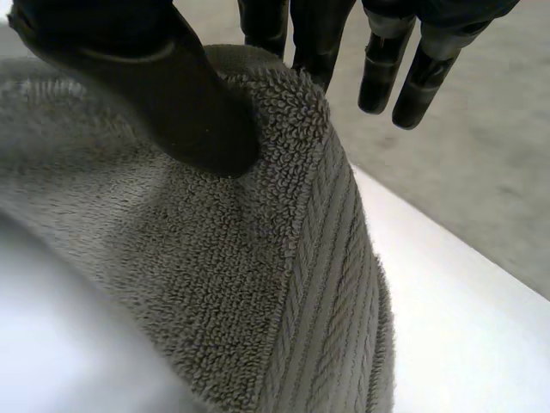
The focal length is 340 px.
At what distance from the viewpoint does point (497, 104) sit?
0.521 m

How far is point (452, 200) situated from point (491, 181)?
0.066 meters

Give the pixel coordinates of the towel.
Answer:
[215, 284]

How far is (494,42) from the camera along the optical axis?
50.7cm

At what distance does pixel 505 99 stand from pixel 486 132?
2.13 inches

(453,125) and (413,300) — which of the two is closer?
(413,300)

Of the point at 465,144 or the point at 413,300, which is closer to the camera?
the point at 413,300

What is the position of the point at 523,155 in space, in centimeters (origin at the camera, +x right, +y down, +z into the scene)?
(38.8, -7.5, 51.7)

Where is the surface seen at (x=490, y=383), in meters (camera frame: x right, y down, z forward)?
(0.183, 0.150, 0.281)

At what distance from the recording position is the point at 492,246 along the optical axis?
0.565 meters

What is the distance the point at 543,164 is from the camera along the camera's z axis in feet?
1.665

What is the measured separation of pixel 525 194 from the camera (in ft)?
1.729

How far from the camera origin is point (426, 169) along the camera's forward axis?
595mm

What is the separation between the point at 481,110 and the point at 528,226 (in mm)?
199

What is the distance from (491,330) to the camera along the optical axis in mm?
356

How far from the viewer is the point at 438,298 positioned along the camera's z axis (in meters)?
0.363

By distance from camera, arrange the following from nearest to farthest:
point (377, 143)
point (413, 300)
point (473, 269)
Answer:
point (413, 300) → point (473, 269) → point (377, 143)

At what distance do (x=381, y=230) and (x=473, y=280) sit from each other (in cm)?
14.3
